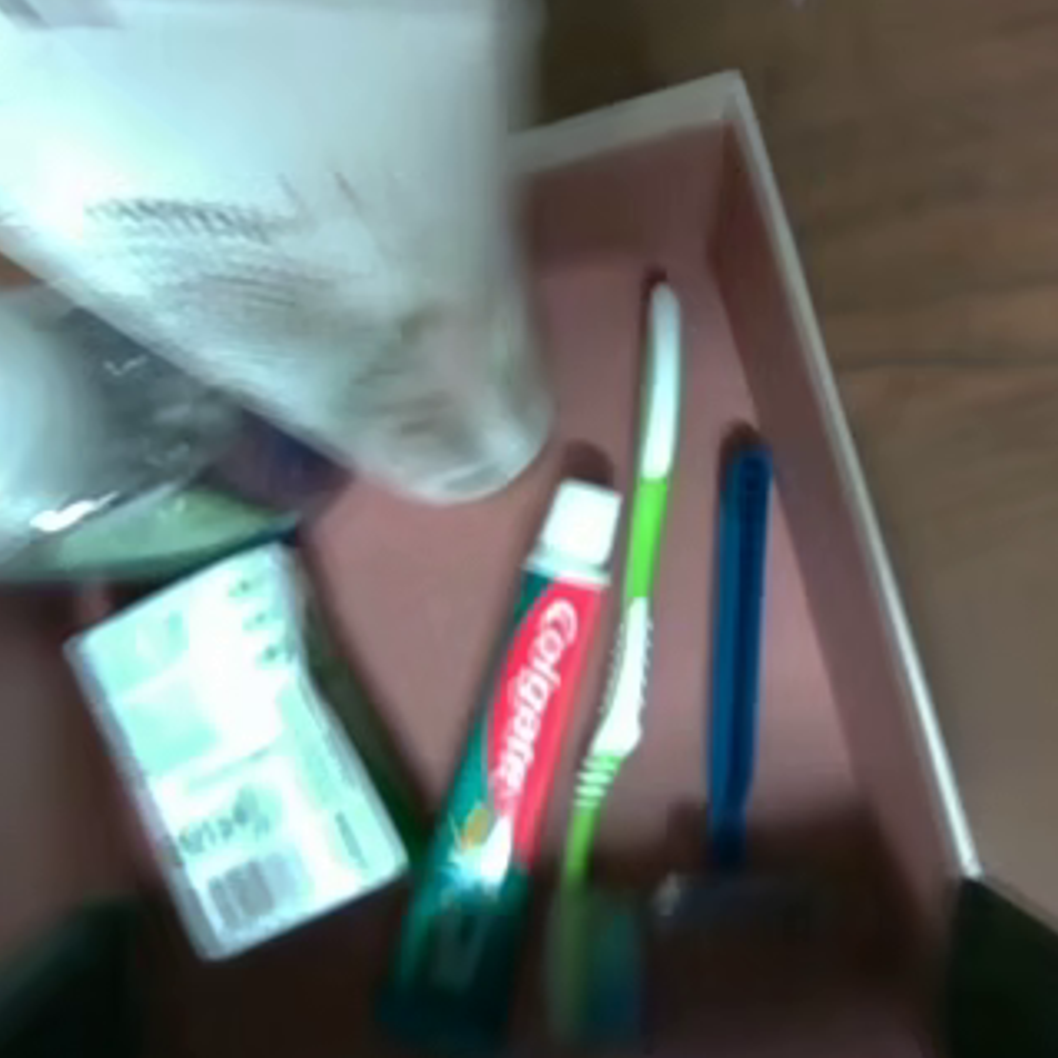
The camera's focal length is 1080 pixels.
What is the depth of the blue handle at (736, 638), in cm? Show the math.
Physical size ≈ 10.6 cm
Opposite edges: (723, 867), (748, 447)
Size in the image = √((748 - 723)² + (867 - 447)²) = 421 px
Depth = focal length × physical size / size in the image = 1080 × 10.6 / 421 = 27.2 cm
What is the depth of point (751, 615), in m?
0.271
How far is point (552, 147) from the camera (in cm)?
19.9
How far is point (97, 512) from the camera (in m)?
0.189
